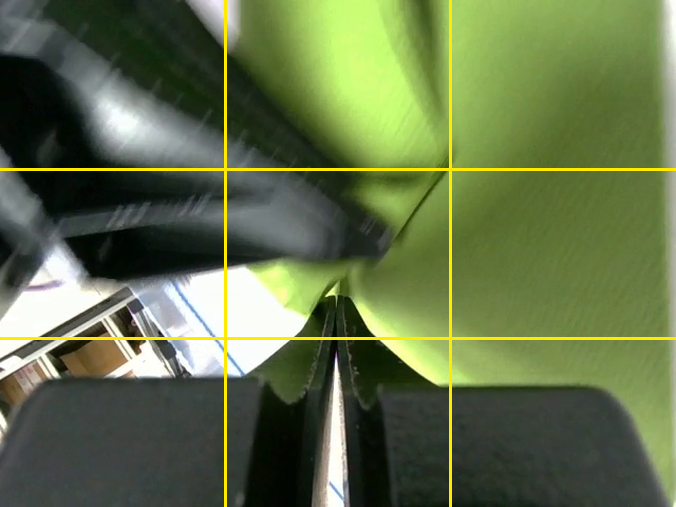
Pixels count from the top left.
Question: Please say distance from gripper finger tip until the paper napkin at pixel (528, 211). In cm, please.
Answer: 8

